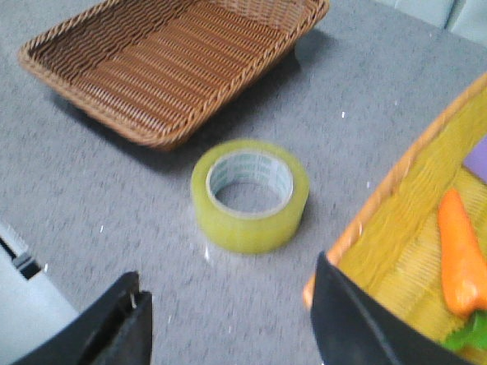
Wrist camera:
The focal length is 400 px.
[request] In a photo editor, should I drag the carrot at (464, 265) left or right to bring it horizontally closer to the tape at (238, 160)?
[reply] left
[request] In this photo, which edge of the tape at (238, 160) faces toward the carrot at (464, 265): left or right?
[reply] right
